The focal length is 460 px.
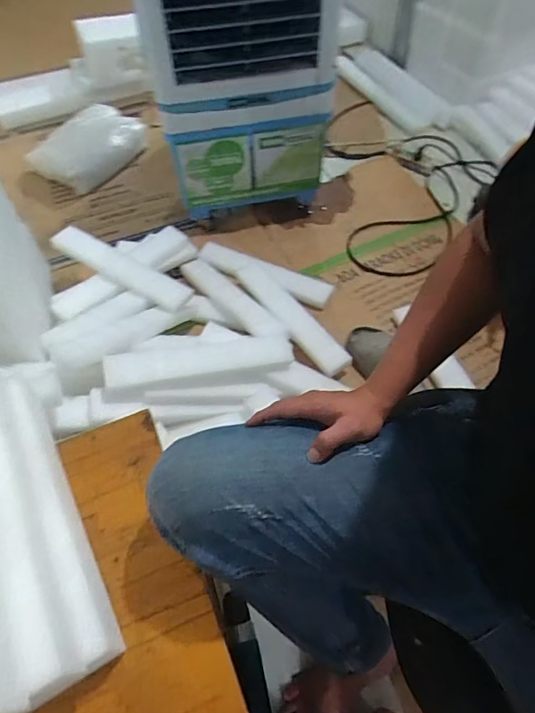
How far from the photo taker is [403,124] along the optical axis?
1.853 m

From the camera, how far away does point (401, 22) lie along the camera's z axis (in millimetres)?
2236

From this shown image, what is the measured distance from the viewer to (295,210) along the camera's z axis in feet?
4.913

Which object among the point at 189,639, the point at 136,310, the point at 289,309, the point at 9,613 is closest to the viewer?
the point at 9,613

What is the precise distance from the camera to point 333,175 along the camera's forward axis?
5.508 ft

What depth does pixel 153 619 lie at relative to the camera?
0.590m

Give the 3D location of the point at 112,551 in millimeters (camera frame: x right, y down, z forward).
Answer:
(-216, 272, 637)

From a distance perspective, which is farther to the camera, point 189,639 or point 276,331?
point 276,331

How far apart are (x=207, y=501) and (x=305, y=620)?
0.296 metres

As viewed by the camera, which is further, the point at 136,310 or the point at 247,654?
the point at 136,310

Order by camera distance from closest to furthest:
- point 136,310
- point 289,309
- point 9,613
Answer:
point 9,613 < point 136,310 < point 289,309

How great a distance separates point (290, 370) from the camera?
1086mm

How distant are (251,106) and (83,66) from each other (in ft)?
3.659

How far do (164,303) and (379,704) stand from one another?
93.1 centimetres

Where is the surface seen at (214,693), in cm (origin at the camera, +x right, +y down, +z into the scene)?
(-6.4, 40.4, 54.7)

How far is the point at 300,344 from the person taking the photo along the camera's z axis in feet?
3.927

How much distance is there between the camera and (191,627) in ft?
1.916

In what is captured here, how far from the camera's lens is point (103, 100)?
2045 mm

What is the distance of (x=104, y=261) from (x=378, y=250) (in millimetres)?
823

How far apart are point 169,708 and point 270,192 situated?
128.9 centimetres

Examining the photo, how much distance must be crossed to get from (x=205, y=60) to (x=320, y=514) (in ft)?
3.514

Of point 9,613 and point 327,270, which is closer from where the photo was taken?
point 9,613

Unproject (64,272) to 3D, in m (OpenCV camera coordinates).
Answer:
(-0.608, -0.251, 1.367)
